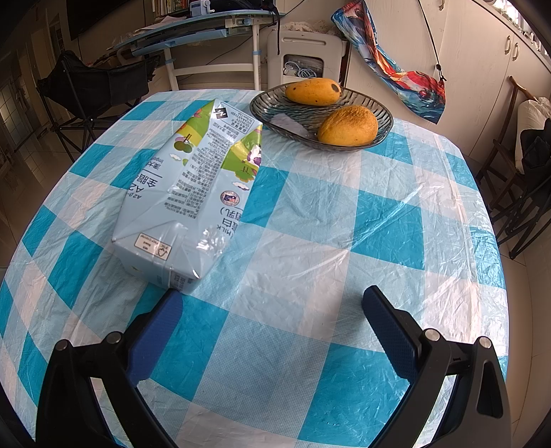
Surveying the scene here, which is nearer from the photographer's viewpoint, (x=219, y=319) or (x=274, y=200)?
(x=219, y=319)

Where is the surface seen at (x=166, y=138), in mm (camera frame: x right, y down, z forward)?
(-117, -92, 201)

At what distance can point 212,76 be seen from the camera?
1.157m

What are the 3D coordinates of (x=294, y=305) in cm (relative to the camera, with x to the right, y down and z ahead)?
(1.0, 4.2, 10.8)

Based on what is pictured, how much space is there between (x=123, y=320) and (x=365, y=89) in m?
1.115

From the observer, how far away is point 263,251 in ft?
0.416

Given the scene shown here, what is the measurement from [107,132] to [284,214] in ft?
0.950

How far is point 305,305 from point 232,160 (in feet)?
0.310

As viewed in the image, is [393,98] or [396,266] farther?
[393,98]

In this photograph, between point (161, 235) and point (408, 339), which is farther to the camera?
point (161, 235)

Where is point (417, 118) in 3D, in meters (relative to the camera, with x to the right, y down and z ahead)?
(0.686, -0.517, 0.803)

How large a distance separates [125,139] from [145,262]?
0.729 ft

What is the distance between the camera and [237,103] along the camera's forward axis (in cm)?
24.1

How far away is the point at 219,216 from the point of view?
10.5 centimetres

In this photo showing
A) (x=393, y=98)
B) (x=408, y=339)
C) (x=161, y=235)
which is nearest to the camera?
(x=408, y=339)

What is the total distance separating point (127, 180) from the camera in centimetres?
16.7

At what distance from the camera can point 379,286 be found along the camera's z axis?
112 mm

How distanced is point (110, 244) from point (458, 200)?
0.297 meters

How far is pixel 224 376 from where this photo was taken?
3.36 inches

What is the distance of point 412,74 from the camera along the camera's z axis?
2.092 ft

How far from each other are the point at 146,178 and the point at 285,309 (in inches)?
3.83

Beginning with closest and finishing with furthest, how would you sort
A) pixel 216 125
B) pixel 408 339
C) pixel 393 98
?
1. pixel 408 339
2. pixel 216 125
3. pixel 393 98

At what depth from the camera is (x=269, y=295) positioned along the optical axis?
111 millimetres
